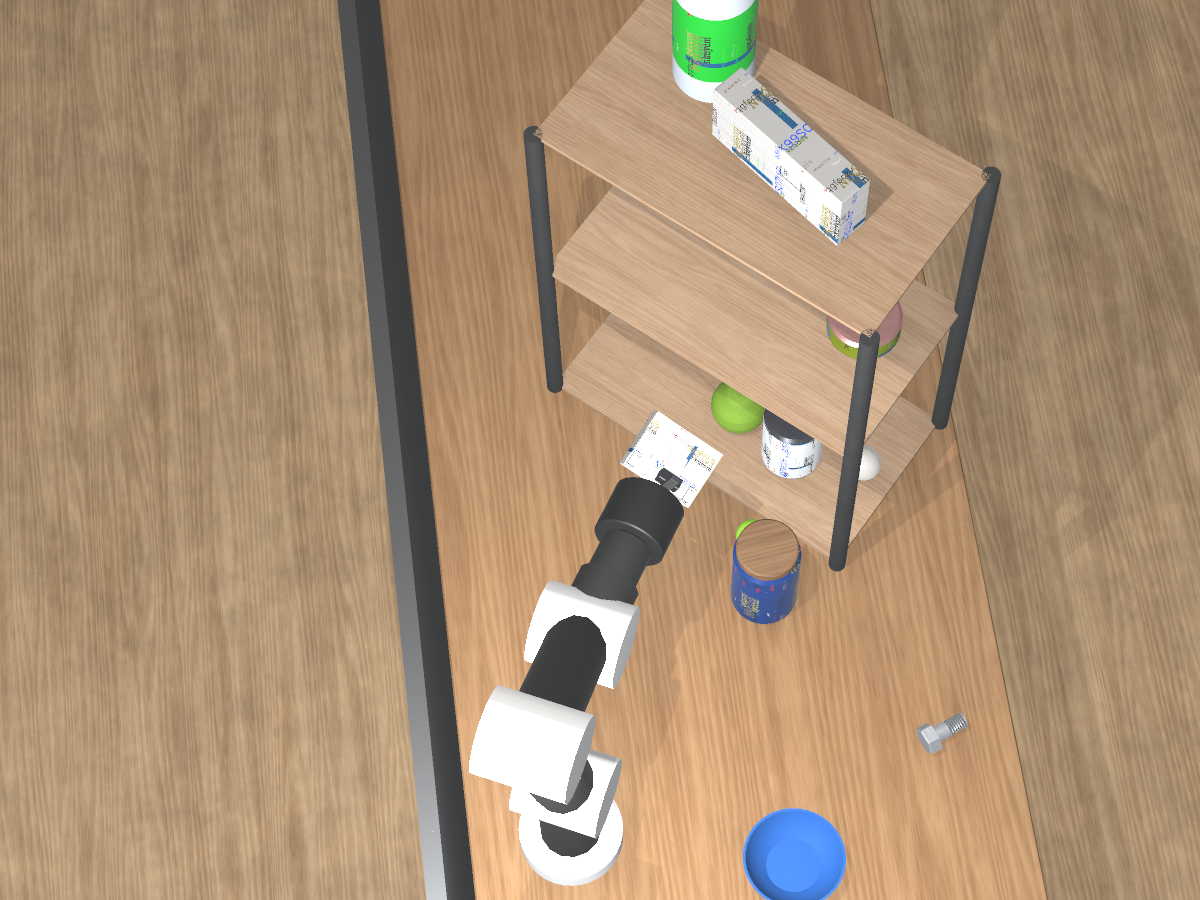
is the camera less than 2 metres away from the bolt at (940, 732)
Yes or no? -> No.
The box at (790, 156) and the surface at (749, 580): which of them is farther from the lens? -> The surface at (749, 580).
Report the depth value at the jar at (765, 571). A rough figure will do. -> About 3.1 metres.
